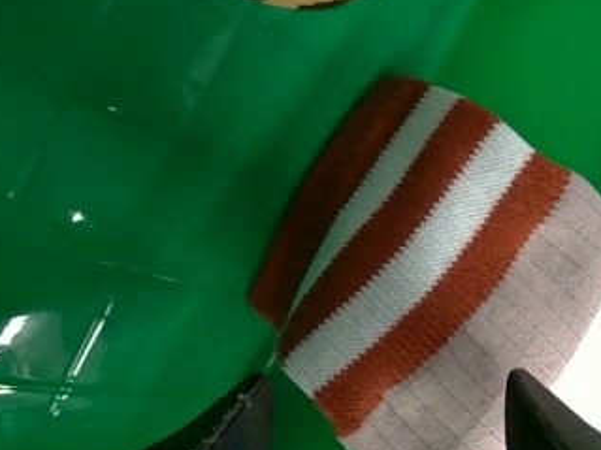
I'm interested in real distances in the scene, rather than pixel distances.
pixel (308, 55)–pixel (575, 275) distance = 7.3 centimetres
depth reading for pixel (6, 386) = 14.4 centimetres
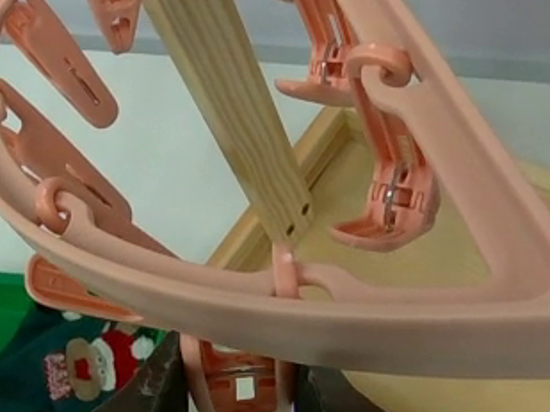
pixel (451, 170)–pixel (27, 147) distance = 10.6 centimetres
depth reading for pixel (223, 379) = 13.4 centimetres
